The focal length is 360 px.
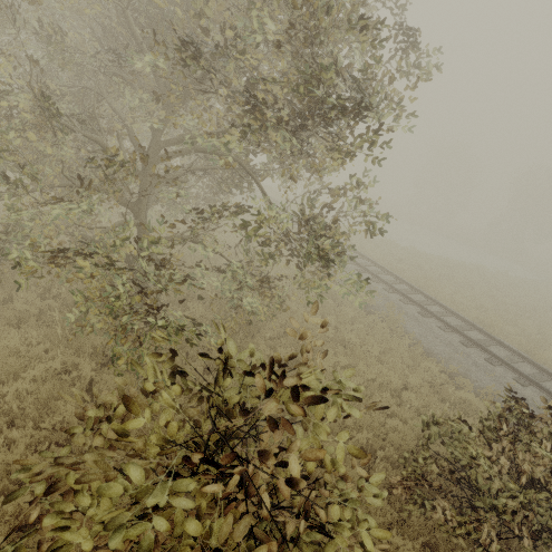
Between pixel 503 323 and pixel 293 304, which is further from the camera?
pixel 503 323

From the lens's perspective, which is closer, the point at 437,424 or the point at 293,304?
the point at 437,424

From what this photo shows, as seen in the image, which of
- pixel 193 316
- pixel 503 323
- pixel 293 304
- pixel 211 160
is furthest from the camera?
pixel 503 323

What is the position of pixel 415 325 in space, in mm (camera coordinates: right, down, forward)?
(5233, 1837, 13174)

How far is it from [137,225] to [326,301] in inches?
289

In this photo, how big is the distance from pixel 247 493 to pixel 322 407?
0.94 meters

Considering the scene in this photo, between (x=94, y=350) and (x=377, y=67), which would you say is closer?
(x=377, y=67)

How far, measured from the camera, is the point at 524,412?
517 cm

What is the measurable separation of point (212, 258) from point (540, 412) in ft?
37.1

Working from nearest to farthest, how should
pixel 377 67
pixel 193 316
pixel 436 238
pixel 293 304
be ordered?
pixel 377 67
pixel 193 316
pixel 293 304
pixel 436 238

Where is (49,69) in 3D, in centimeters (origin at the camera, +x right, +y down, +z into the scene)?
(-563, -515, 906)

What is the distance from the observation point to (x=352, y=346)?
10.3 metres

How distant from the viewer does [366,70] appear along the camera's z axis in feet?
14.8

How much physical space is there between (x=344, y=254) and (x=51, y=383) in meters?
5.74

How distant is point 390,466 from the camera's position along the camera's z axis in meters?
6.85

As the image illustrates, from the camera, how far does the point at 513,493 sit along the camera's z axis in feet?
15.6

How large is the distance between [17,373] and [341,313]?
8.72 metres

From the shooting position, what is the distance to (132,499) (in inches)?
110

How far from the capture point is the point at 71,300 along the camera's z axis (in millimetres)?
8715

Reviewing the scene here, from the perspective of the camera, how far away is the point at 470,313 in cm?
1621

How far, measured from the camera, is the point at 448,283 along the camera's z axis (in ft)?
66.6
